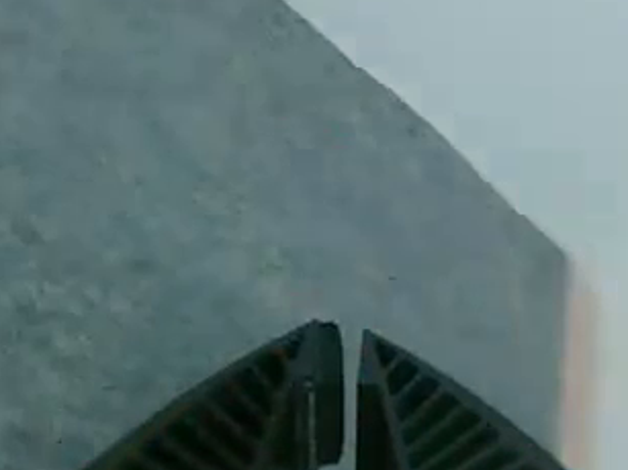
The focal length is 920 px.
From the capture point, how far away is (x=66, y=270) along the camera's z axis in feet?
1.354

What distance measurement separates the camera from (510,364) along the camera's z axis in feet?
2.022

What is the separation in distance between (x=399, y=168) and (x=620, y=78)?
157mm

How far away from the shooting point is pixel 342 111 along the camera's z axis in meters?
0.578

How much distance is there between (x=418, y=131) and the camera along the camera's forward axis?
2.060 ft

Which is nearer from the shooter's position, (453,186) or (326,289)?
(326,289)

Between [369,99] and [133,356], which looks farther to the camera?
[369,99]

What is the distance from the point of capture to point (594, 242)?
0.696 metres

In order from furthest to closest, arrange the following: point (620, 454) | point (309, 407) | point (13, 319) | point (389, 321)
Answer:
point (620, 454) → point (389, 321) → point (13, 319) → point (309, 407)

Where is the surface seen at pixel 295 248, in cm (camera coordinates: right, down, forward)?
(-1.0, 0.7, 51.1)

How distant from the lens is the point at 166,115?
1.571 ft

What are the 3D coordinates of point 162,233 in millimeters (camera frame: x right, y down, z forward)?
(-72, -1, 453)

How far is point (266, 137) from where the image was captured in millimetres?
524

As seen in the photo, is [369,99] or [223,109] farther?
[369,99]

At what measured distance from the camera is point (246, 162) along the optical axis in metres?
0.507

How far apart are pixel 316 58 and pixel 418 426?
1.596 ft

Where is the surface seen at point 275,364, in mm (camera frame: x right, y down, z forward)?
(-5, 17, 125)

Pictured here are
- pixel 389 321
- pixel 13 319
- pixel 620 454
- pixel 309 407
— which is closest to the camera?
pixel 309 407

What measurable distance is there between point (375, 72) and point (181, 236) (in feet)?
0.703

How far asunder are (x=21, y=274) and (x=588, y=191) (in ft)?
1.420

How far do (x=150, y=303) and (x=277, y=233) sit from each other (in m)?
0.094

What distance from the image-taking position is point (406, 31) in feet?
1.915

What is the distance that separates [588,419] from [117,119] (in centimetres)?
38.0
